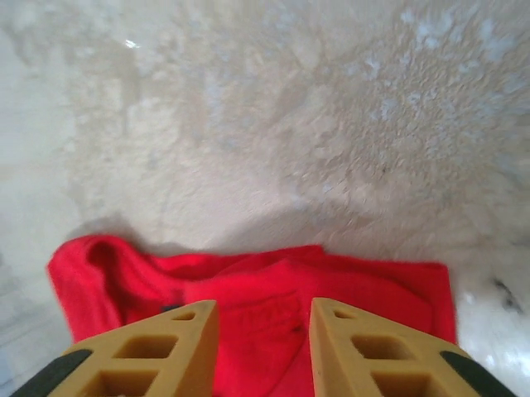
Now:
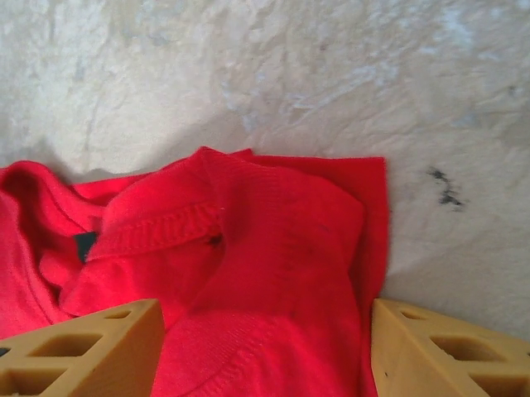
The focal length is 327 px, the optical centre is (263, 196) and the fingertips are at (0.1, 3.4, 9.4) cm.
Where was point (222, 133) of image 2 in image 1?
[292, 228]
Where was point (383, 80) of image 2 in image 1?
[442, 203]
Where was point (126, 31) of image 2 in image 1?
[196, 134]
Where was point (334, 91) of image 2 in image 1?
[397, 206]
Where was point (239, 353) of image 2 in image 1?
out of view
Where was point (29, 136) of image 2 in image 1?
[105, 208]
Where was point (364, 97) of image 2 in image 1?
[426, 214]
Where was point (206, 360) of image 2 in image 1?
out of view
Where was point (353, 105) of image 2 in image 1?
[415, 220]
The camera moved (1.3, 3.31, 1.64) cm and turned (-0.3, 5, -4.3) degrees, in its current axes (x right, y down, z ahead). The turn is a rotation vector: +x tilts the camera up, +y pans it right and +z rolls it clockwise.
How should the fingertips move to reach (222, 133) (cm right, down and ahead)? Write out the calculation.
Match in image 1: (292, 228)
Lens distortion: small
With the camera's turn undone = (292, 228) rotated by (0.3, -5, 4.3) degrees = (261, 227)
Parallax in y = 227 − 133 = 94 px
Pixels from centre = 227 − 196 = 31 px
Depth = (focal length × move down − pixels from centre × move ahead) / parallax = (327 × 3.31 − 31 × 1.64) / 94 = (1082.37 − 50.84) / 94 = 1031.53 / 94 = 11.0 cm
Right of the camera = (x − centre x) × depth / focal length = (222 − 263) × 11.0 / 327 = -1.4 cm
Down from the camera = (y − centre y) × depth / focal length = (133 − 196) × 11.0 / 327 = -2.1 cm
Offset = (right, down, depth) − fingertips = (-1.4, -2.1, 11.0) − (0.1, 3.4, 9.4) = (-1.5, -5.5, 1.6) cm
Is that point where the fingertips would close? no
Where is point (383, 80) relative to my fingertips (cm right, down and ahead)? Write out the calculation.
Match in image 1: (442, 203)
Lens distortion: small
With the camera's turn undone = (442, 203) rotated by (0.3, -5, 4.3) degrees = (406, 213)
Parallax in y = 213 − 80 = 133 px
Pixels from centre = 213 − 196 = 17 px
Depth = (focal length × move down − pixels from centre × move ahead) / parallax = (327 × 3.31 − 17 × 1.64) / 133 = (1082.37 − 27.88) / 133 = 1054.49 / 133 = 7.9 cm
Right of the camera = (x − centre x) × depth / focal length = (383 − 263) × 7.9 / 327 = 2.9 cm
Down from the camera = (y − centre y) × depth / focal length = (80 − 196) × 7.9 / 327 = -2.8 cm
Offset = (right, down, depth) − fingertips = (2.9, -2.8, 7.9) − (0.1, 3.4, 9.4) = (2.8, -6.2, -1.5) cm
Is that point where the fingertips would close? no
